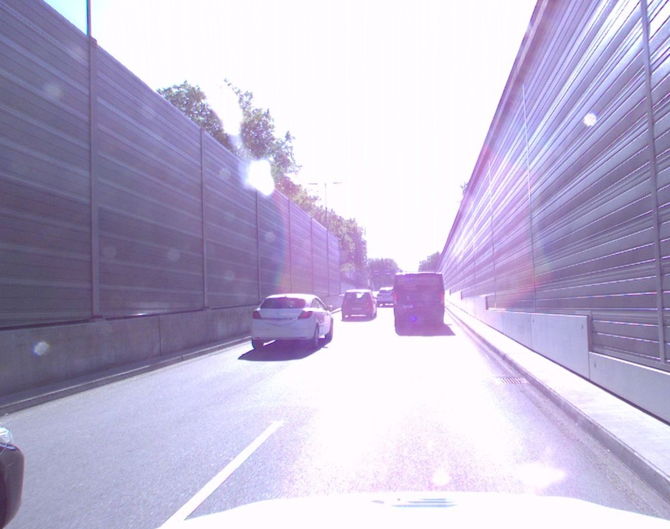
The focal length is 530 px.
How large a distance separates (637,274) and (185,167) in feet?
38.5

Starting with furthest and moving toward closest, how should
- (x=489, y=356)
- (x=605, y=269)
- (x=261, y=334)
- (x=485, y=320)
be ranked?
1. (x=485, y=320)
2. (x=261, y=334)
3. (x=489, y=356)
4. (x=605, y=269)

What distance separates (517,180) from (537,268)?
8.95 ft

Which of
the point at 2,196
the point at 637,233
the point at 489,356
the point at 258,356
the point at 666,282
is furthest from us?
the point at 258,356

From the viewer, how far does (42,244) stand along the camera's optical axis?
924 centimetres

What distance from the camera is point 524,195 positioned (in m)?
11.6

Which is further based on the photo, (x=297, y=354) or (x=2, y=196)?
(x=297, y=354)

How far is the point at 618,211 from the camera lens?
6032mm

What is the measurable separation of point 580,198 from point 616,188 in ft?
4.45

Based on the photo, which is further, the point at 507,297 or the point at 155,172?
the point at 507,297

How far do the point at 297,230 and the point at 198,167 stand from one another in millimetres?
11448

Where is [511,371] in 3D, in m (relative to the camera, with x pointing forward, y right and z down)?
(9.25, 3.26, 1.92)

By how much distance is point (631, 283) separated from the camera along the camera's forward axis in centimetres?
569

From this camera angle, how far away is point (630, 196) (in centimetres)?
571

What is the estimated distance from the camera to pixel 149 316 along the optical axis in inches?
472

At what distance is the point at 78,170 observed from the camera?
10244 mm

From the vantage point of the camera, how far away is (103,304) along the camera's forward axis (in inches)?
419

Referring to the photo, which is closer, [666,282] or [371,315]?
[666,282]

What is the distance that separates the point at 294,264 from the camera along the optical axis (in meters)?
25.7

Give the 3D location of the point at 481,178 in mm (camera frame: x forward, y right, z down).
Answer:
(19354, 5553, -3124)

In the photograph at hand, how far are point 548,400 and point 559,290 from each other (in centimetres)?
272

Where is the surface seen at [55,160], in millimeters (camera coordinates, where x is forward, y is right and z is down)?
(9632, -4499, -1652)

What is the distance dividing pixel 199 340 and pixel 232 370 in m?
4.08
